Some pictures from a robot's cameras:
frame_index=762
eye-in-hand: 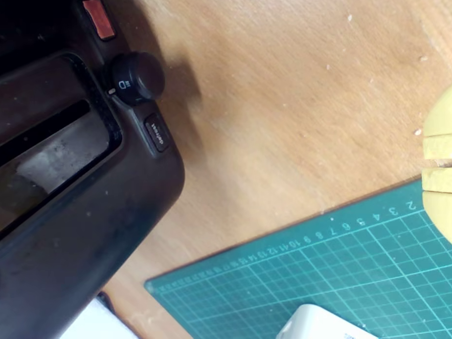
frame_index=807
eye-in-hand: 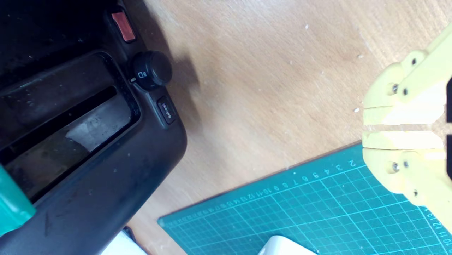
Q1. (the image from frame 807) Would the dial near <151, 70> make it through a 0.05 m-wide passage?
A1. yes

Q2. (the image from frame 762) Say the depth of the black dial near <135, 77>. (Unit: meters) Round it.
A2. 0.27 m

